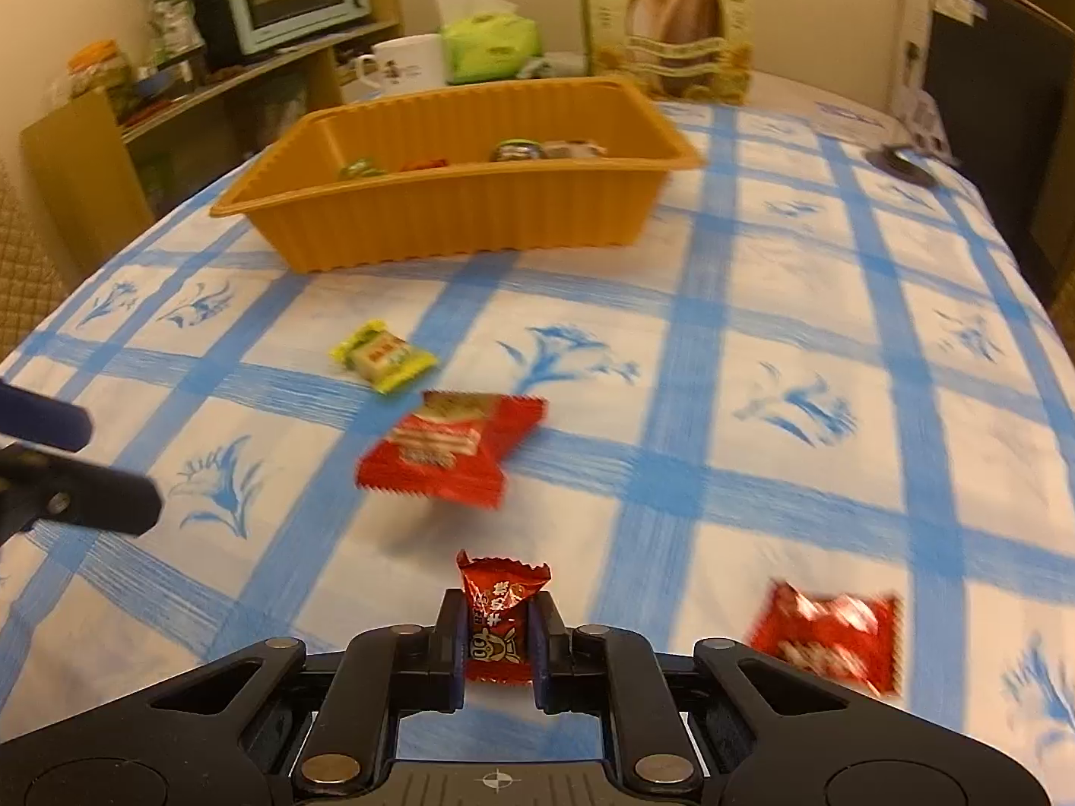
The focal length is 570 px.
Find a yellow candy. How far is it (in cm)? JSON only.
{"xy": [385, 355], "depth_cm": 25.1}
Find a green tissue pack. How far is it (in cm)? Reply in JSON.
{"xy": [489, 46], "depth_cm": 60.4}
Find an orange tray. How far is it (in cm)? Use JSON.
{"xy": [452, 209], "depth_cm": 28.8}
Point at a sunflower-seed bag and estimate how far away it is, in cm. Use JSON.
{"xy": [668, 20], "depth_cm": 45.0}
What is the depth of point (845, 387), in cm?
22.9
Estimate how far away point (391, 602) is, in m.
0.187
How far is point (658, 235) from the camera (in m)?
0.323
